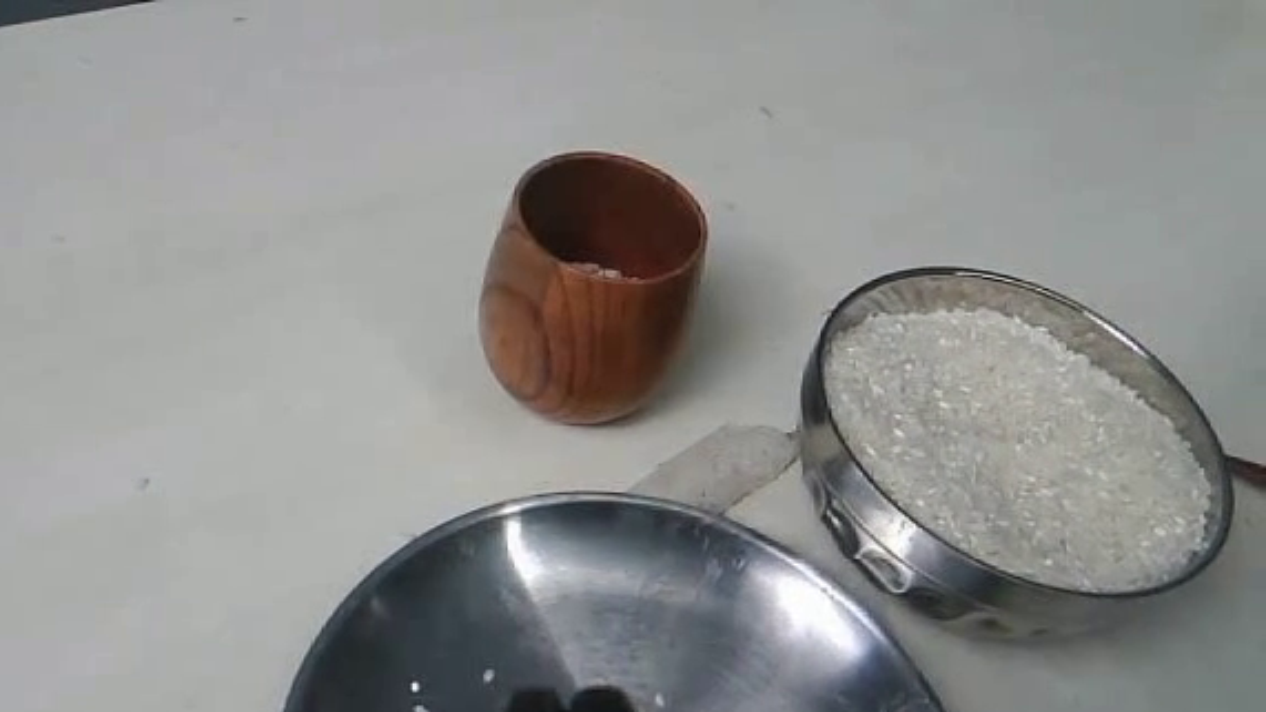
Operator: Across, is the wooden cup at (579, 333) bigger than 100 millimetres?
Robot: no
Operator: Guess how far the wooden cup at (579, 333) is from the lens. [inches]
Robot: 13.9
